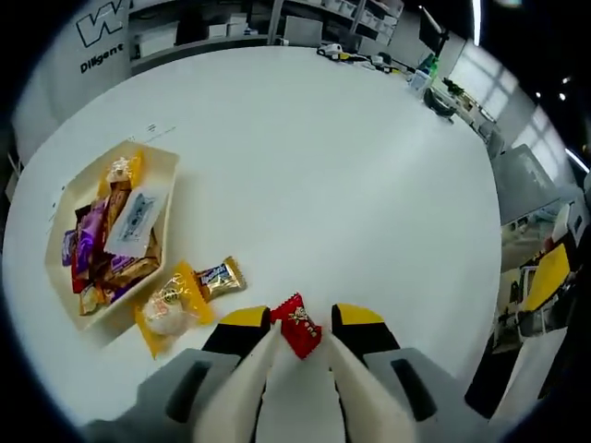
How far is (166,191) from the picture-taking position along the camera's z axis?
0.502 ft

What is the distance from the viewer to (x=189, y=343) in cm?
10.9

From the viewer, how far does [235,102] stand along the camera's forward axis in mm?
281

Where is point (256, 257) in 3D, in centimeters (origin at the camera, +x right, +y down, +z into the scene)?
(-3.6, 3.0, 15.8)

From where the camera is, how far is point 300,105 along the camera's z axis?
1.016 ft

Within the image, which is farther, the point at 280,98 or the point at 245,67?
the point at 245,67

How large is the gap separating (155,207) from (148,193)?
2.7 cm

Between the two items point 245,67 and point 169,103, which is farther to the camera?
point 245,67

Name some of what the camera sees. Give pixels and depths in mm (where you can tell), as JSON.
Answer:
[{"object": "white table", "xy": [332, 166], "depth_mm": 233}, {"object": "tray", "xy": [57, 242]}, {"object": "red candy", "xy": [297, 324], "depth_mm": 131}]

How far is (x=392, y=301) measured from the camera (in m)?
0.16

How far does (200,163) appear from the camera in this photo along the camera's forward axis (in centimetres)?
19.7

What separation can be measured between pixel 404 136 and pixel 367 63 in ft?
2.77

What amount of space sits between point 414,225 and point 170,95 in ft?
1.65

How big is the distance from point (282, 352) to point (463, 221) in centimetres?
33.4

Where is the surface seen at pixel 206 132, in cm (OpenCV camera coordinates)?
(-12.9, -12.2, 22.8)

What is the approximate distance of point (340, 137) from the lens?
0.901 ft

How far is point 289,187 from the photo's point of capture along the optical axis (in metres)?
0.20

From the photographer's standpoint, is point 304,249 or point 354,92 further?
point 354,92
